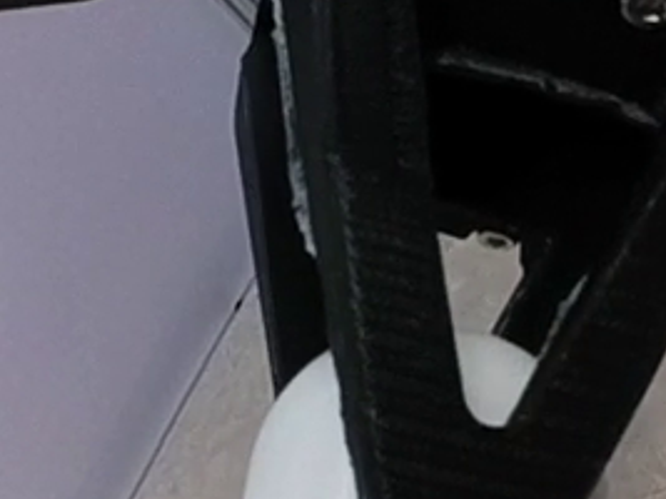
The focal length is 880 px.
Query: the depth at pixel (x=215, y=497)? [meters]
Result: About 0.619 meters from the camera.
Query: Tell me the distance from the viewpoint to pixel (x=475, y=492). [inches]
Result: 3.0 inches, roughly.
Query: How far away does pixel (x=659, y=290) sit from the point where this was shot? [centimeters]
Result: That's 8.4 centimeters.
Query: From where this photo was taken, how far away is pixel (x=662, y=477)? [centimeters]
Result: Its depth is about 37.5 centimeters.
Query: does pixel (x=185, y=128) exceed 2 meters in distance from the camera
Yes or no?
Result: no
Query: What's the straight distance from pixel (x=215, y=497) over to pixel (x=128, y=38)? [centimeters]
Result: Looks like 43.3 centimeters.
